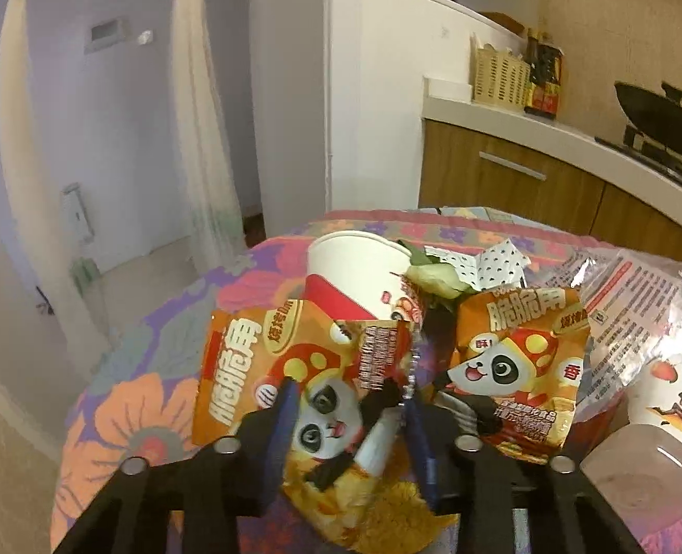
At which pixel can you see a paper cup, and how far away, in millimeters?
(350,278), 156 mm

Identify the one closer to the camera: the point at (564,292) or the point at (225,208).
point at (564,292)

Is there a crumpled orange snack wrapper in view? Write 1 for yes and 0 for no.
1

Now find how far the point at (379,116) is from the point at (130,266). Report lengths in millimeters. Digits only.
1724

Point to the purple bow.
Not in the image

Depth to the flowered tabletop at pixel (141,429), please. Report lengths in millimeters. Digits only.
142

